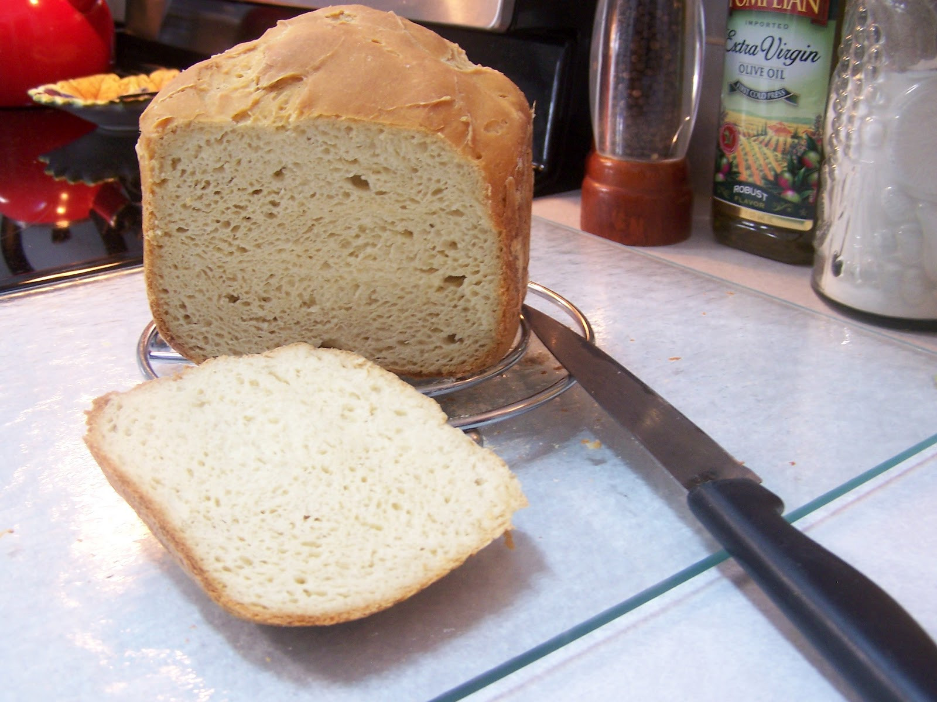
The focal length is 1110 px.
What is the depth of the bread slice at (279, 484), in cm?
30.3
